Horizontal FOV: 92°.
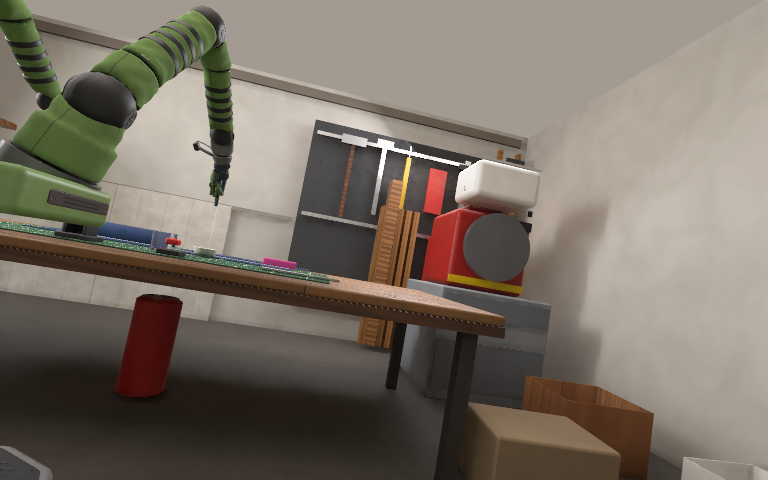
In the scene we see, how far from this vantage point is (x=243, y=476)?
1.396 meters

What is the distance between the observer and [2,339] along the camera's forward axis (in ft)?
7.751

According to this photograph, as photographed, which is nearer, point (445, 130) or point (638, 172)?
point (638, 172)

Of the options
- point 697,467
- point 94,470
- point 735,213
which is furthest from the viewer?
point 735,213

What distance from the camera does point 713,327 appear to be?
86.02 inches

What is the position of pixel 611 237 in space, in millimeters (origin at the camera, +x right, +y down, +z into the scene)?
(1885, -21, 3091)

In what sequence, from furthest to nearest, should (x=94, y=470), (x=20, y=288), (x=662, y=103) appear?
1. (x=20, y=288)
2. (x=662, y=103)
3. (x=94, y=470)

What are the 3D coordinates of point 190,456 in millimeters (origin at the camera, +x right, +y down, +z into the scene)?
(-759, 849, 1463)

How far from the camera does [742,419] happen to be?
196.0 cm

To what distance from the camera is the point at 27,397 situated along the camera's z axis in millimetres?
1695

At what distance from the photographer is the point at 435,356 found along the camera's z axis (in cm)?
268.9

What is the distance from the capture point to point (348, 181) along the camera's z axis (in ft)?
13.702

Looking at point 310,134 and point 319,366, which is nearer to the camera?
point 319,366

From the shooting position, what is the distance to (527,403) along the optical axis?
2.325 meters

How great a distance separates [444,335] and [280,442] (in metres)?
1.393

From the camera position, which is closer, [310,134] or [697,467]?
[697,467]

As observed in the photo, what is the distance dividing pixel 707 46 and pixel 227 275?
337.2 centimetres

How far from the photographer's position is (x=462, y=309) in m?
1.568

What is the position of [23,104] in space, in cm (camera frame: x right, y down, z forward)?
(-371.8, -139.8, 384.8)

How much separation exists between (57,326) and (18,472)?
2609 millimetres

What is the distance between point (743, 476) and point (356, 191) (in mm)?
3627

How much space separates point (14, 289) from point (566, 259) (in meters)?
5.423

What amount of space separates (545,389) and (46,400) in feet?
8.268
